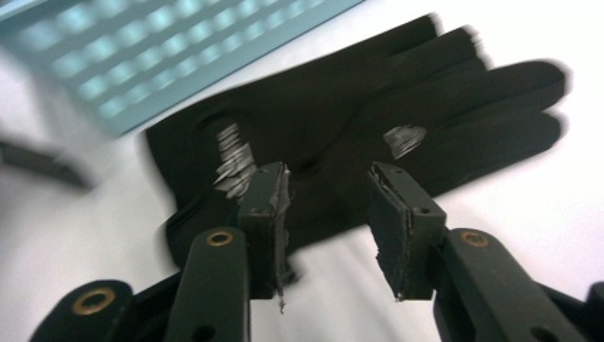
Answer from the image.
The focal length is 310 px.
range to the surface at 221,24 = 16.6cm
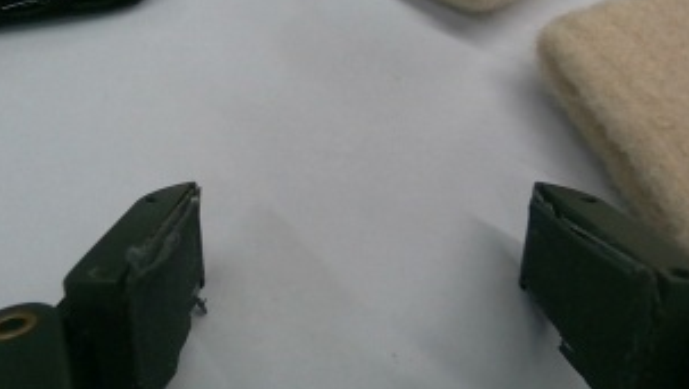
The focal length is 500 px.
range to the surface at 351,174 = 12.3cm
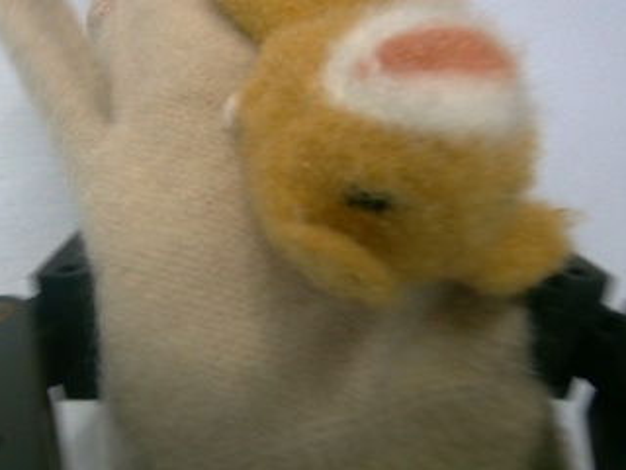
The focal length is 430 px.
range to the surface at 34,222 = 10.4cm
